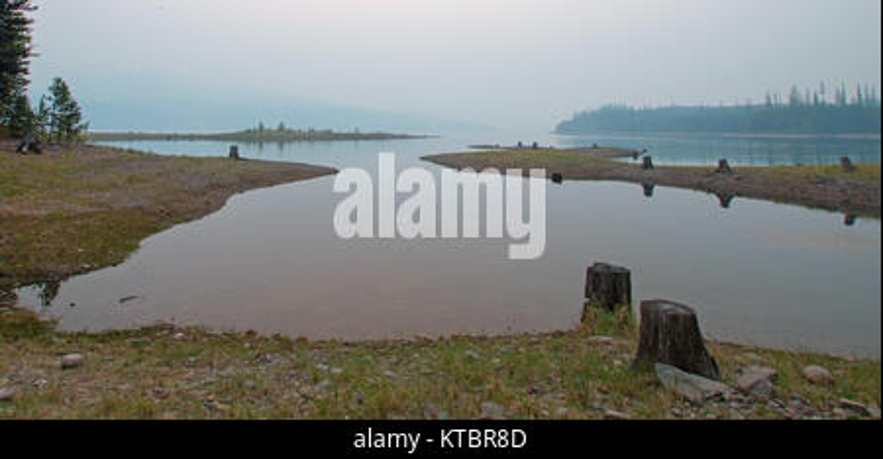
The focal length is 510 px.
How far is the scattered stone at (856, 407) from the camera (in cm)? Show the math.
Opposite edges: (838, 399), (869, 412)
Real size ≈ 43.9 cm
Size in the image = √((869 - 838)² + (412 - 399)²) = 34 px
Depth = focal length · real size / size in the image = 510 · 43.9 / 34 = 658.5 cm
